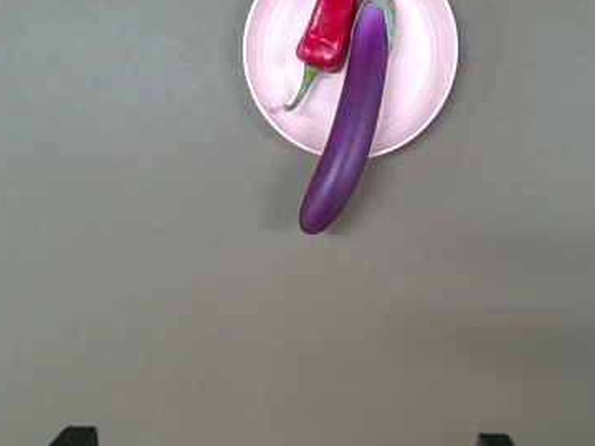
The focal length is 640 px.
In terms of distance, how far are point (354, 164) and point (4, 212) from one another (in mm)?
364

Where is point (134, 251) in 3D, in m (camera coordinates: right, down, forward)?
(-0.164, 0.029, 0.658)

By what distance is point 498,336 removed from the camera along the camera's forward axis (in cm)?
63.4

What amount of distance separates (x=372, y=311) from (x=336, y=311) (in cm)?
3.7

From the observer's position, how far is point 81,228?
0.660 metres

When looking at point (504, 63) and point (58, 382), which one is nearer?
point (504, 63)

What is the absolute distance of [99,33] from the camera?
634mm

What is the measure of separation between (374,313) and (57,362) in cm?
33.6

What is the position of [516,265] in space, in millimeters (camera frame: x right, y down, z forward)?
(217, 42, 624)

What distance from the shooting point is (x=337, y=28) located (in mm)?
576

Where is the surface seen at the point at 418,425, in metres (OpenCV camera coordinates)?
(0.126, 0.209, 0.653)

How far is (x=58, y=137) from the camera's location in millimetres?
650

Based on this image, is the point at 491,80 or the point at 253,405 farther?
the point at 253,405

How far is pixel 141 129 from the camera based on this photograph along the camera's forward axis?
642mm

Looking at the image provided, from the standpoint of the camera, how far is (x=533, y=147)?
0.609 m

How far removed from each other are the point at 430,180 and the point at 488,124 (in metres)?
0.077

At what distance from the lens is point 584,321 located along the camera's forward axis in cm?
62.5

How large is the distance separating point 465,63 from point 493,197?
0.433 feet

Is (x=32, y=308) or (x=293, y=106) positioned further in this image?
(x=32, y=308)

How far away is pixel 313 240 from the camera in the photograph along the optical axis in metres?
0.641

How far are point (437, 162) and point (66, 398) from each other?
45.6 centimetres
